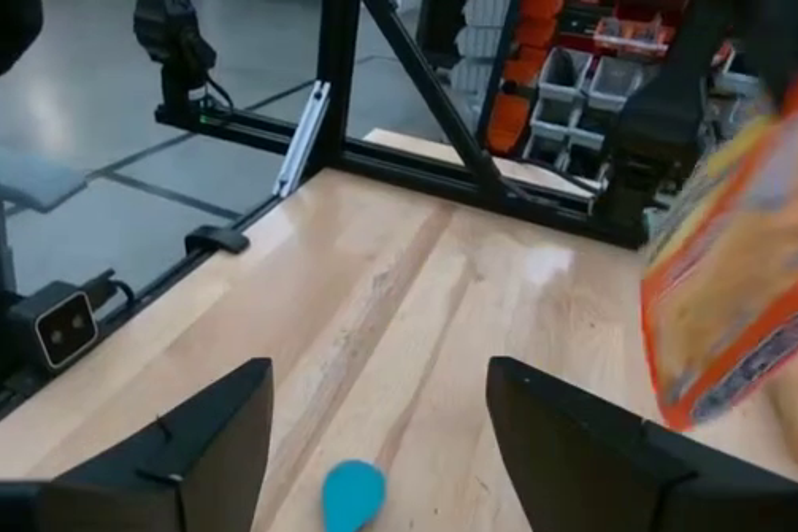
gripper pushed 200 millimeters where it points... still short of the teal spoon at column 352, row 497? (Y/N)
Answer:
N.
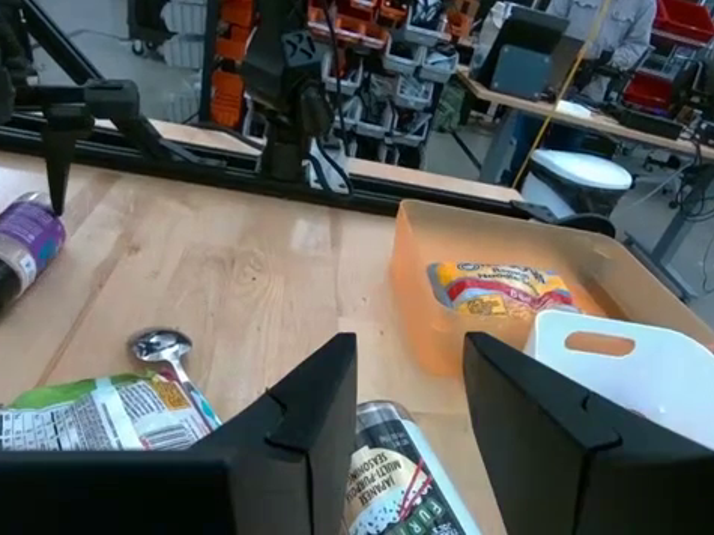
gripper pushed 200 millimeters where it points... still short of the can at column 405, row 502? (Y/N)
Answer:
N.
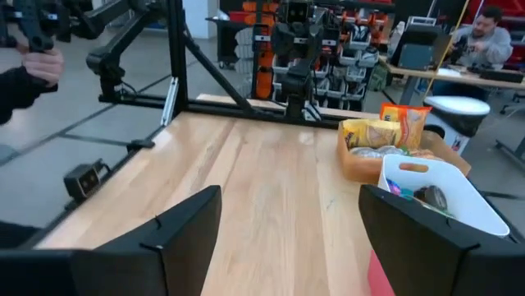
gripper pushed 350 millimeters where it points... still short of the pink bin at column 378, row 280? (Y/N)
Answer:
N.
